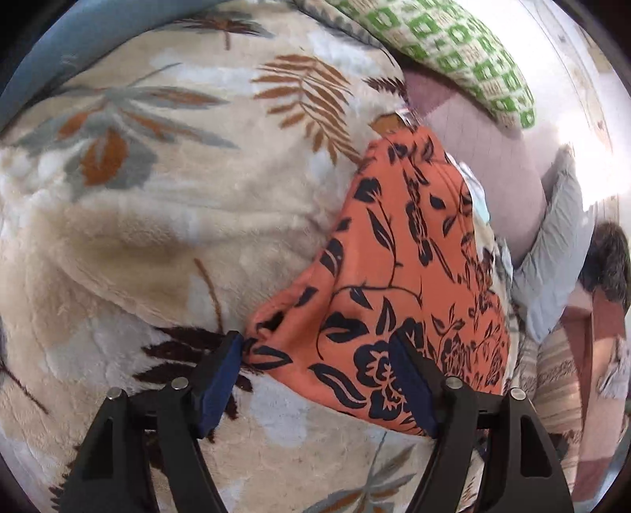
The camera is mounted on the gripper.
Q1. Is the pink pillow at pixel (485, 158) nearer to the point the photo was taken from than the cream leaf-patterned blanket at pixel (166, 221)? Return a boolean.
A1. false

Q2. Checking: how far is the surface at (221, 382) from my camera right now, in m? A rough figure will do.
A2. about 0.08 metres

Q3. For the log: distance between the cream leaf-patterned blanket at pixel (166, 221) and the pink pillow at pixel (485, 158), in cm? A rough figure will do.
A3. about 55 centimetres

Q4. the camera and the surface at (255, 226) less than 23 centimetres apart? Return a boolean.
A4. true

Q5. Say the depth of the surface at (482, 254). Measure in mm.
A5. about 412 millimetres

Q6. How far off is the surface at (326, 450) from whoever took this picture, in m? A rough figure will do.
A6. about 0.15 metres

